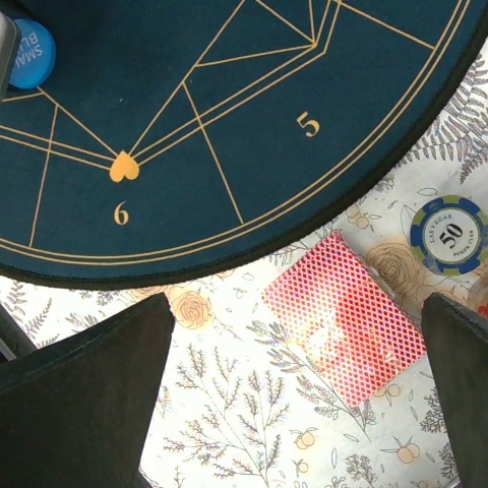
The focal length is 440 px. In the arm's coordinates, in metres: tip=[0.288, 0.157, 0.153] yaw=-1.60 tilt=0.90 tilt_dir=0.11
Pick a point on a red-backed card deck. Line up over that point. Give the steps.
Red-backed card deck: pixel (358, 338)
Going straight down, the gripper lands at: (334, 279)
Offset right in the picture ≈ 0.015 m
Offset up in the picture ≈ -0.036 m
Picture right, in the arm's axes = (cos(yaw), sin(yaw)) = (cos(-1.60), sin(-1.60)) = (-0.029, -1.000)
Picture up, in the arm's axes = (-sin(yaw), cos(yaw)) = (1.000, -0.029)
Move = offset right · picture right + offset up · picture up = 0.015 · (-0.029, -1.000) + (-0.036) · (1.000, -0.029) = (-0.036, -0.014) m
New position = tip + move = (0.288, 0.157) + (-0.036, -0.014) = (0.252, 0.143) m
Length of the move = √((-0.036)² + (-0.014)²) = 0.039 m
Lined up to begin with (within 0.02 m)? 0.039 ≥ 0.02, so no
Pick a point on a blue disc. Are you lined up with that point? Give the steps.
Blue disc: pixel (38, 53)
Going straight down, the gripper lands at: (334, 279)
Offset right in the picture ≈ -0.213 m
Offset up in the picture ≈ 0.164 m
Picture right, in the arm's axes = (cos(yaw), sin(yaw)) = (cos(-1.60), sin(-1.60)) = (-0.029, -1.000)
Picture up, in the arm's axes = (-sin(yaw), cos(yaw)) = (1.000, -0.029)
Move = offset right · picture right + offset up · picture up = -0.213 · (-0.029, -1.000) + 0.164 · (1.000, -0.029) = (0.170, 0.208) m
New position = tip + move = (0.288, 0.157) + (0.170, 0.208) = (0.458, 0.365) m
Length of the move = √(0.170² + 0.208²) = 0.269 m
Lined up (within 0.02 m)? 0.269 ≥ 0.02, so no
